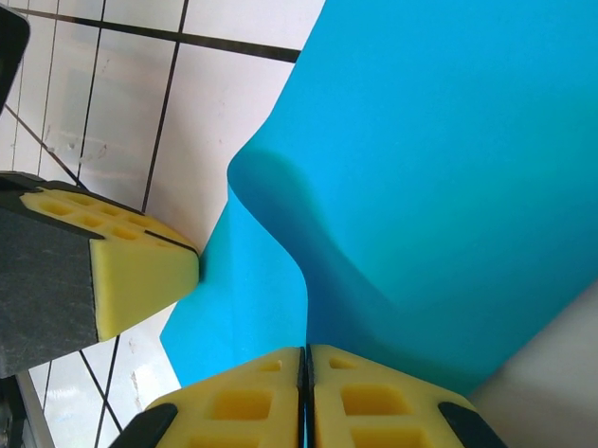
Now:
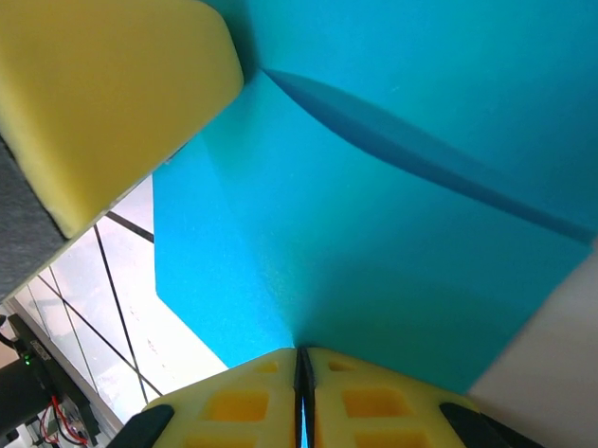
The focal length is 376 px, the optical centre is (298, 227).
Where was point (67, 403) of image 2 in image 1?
[2, 411]
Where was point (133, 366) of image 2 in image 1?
[103, 392]
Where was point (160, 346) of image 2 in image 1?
[143, 381]
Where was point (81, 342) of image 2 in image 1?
hidden
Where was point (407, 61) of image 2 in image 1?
[392, 261]
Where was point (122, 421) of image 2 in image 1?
[55, 447]
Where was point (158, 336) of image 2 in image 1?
[145, 372]
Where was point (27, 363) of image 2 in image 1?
out of view
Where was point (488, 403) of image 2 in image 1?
out of view
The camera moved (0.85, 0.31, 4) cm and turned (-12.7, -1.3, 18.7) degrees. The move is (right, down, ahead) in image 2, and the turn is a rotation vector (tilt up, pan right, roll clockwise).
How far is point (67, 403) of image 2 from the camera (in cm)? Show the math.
Match in image 1: (2, 411)
Lens distortion: small
With the camera's turn undone = (2, 411) rotated by (12.7, 1.3, -18.7) degrees = (97, 388)
Parallax in x = 97 - 67 = 30 px
Pixels from centre = 97 - 298 = -201 px
Depth = (focal length × move right - pixels from centre × move ahead) / parallax = (376 × 0.85 - (-201) × 4) / 30 = (319.6 - (-804)) / 30 = 1123.6 / 30 = 37.5 cm
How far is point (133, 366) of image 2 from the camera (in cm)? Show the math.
Match in image 1: (103, 392)
Lens distortion: small
With the camera's turn undone = (103, 392) rotated by (12.7, 1.3, -18.7) degrees = (173, 346)
Parallax in x = 173 - 133 = 40 px
Pixels from centre = 173 - 298 = -125 px
Depth = (focal length × move right - pixels from centre × move ahead) / parallax = (376 × 0.85 - (-125) × 4) / 40 = (319.6 - (-500)) / 40 = 819.6 / 40 = 20.5 cm
